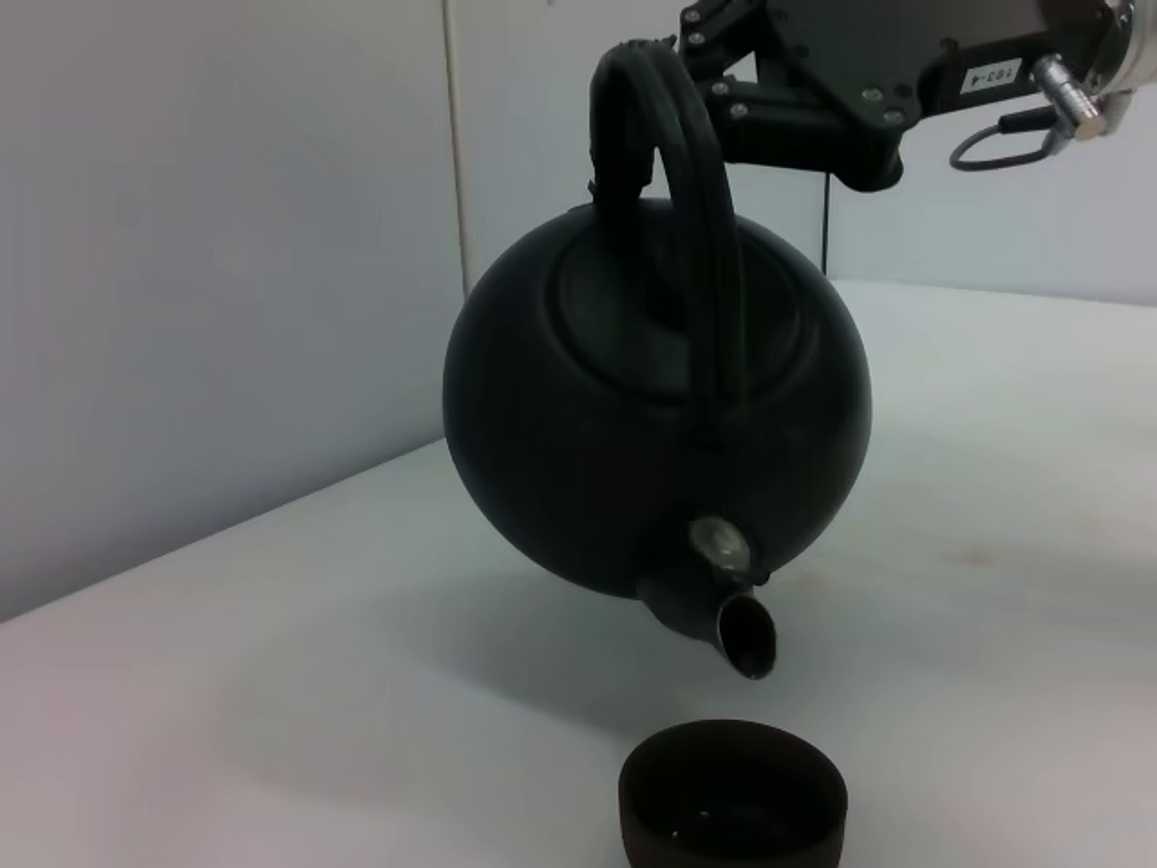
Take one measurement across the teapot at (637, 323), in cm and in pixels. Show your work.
Physical size ≈ 10.9 cm
Edges: (506, 253), (867, 445)
Apparent size = √((867 - 506)² + (445 - 253)²) = 409 px
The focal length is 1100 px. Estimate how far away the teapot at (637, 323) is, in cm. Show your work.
Depth = focal length · physical size / apparent size = 1100 · 10.9 / 409 = 29.3 cm
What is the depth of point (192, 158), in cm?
43.4
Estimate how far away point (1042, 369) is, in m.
0.625
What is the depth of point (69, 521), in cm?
42.6
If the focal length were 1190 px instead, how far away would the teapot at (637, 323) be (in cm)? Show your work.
Depth = focal length · physical size / apparent size = 1190 · 10.9 / 409 = 31.7 cm
